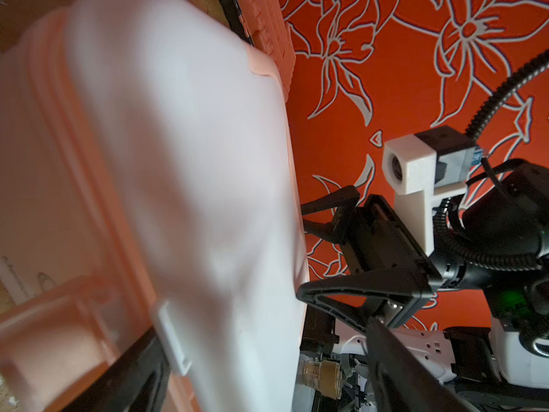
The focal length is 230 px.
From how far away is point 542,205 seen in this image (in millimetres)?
164

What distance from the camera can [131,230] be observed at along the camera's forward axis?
75 millimetres

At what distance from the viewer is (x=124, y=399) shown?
6.4 centimetres

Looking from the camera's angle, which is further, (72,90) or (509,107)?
(509,107)

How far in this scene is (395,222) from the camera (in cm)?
19.7

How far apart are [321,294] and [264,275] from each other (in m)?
0.077

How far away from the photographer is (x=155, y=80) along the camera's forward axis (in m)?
0.060

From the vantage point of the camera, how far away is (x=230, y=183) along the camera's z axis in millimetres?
90

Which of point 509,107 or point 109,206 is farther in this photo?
point 509,107

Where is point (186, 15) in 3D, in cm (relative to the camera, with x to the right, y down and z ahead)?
(-2.7, -5.5, 6.9)

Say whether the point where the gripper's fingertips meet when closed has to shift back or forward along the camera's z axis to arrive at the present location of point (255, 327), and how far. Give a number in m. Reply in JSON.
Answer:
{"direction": "forward", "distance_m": 0.018}

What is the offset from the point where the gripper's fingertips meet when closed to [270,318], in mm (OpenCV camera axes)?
(-1, 13, 39)

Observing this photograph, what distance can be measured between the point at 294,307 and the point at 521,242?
17.4 centimetres

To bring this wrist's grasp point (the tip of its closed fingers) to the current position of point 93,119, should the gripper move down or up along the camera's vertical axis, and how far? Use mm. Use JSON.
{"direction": "up", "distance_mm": 69}

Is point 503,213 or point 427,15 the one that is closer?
point 503,213

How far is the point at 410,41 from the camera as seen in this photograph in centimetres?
54.9

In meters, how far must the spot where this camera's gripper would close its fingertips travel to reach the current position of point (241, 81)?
0.100

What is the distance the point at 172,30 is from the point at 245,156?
0.159 ft

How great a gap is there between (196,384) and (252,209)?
7.2 cm

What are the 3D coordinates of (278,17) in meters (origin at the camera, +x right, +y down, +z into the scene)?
(0.009, -0.370, 0.474)

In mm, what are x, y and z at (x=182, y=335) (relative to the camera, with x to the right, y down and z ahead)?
(-35, 46, 88)

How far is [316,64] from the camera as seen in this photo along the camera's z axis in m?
0.633

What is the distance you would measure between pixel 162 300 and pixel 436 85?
27.70 inches

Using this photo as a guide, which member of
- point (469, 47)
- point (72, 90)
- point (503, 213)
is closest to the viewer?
point (72, 90)

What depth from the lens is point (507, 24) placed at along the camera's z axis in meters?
0.483

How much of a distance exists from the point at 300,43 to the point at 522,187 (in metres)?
0.631

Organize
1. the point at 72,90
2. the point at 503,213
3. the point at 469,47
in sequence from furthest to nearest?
the point at 469,47, the point at 503,213, the point at 72,90
